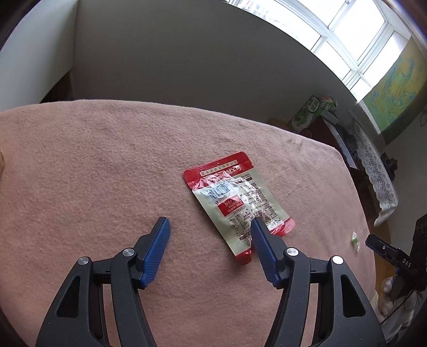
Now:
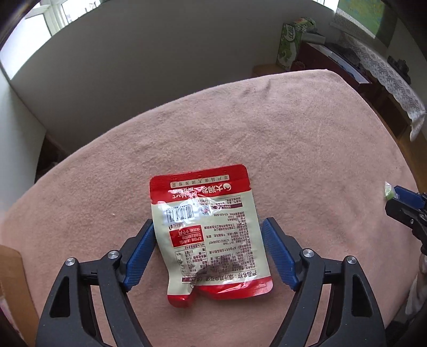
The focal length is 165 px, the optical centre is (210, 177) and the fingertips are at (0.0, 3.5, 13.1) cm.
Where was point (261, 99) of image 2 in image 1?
[296, 150]
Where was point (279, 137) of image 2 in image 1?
[304, 178]
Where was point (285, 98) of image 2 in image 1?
[309, 156]
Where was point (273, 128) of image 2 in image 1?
[302, 171]
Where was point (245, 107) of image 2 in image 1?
[288, 150]
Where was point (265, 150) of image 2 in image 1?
[296, 181]
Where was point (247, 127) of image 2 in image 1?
[289, 163]
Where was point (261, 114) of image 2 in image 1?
[296, 160]
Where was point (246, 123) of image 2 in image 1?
[289, 160]
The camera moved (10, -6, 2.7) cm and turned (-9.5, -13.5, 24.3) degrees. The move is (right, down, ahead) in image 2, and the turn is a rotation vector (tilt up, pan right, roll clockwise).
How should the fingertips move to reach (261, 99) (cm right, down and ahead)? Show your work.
Same point in image 1: (296, 150)
Lens distortion: too large to triangulate
Depth by eye ≈ 17.0 cm
Right of the camera ≈ 5.9 cm
Down from the camera ≈ -9.0 cm
Offset = (right, down, depth) − fingertips = (5.9, -9.0, 17.0) − (0.0, 3.5, 13.1) = (5.9, -12.5, 3.9) cm
Between the fingers? no
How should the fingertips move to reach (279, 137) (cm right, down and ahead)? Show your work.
Same point in image 1: (304, 178)
Lens distortion: too large to triangulate
Depth by eye ≈ 14.7 cm
Right of the camera ≈ 6.8 cm
Down from the camera ≈ -3.9 cm
Offset = (right, down, depth) − fingertips = (6.8, -3.9, 14.7) − (0.0, 3.5, 13.1) = (6.8, -7.4, 1.6) cm
Between the fingers? no
